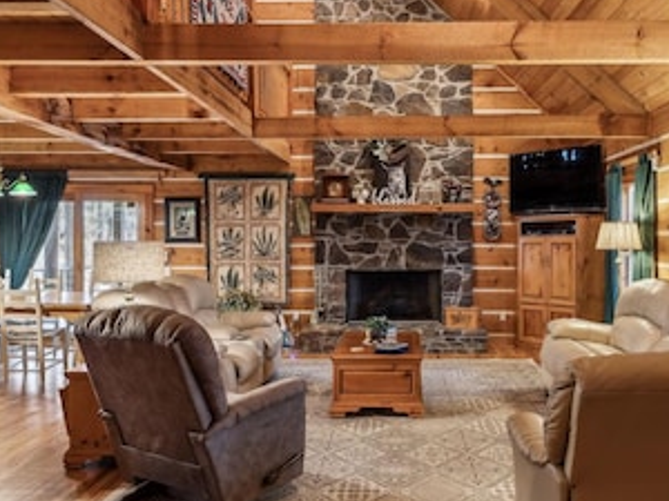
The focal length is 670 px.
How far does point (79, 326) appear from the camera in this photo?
3.29 meters

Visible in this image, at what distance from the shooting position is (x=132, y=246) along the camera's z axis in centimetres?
526

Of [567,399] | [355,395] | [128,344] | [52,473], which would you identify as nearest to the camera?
[567,399]

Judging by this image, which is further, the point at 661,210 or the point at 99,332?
the point at 661,210

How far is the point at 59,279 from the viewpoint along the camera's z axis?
923 cm

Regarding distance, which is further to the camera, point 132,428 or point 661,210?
point 661,210

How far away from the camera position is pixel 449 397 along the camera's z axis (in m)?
5.83

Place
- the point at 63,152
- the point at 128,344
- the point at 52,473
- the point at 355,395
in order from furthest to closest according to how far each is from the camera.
the point at 63,152
the point at 355,395
the point at 52,473
the point at 128,344

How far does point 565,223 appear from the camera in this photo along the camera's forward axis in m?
7.79

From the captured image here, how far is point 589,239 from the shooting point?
7545 mm

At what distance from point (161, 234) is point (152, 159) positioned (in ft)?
5.03

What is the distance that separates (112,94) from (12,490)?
2514 mm

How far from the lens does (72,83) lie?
184 inches

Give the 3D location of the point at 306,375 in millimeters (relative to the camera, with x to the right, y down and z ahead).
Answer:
(-273, 1313, 7087)

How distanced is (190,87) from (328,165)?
444 cm

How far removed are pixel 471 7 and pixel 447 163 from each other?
1.94 metres

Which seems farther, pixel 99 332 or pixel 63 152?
pixel 63 152

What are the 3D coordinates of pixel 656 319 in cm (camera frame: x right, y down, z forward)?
(258, 55, 517)

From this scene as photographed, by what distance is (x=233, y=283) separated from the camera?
9004mm

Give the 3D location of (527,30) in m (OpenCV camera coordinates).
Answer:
(1.08, -1.22, 3.67)

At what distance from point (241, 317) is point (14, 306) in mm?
2148

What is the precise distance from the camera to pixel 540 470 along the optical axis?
2.74 metres

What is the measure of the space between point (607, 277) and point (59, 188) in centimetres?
707
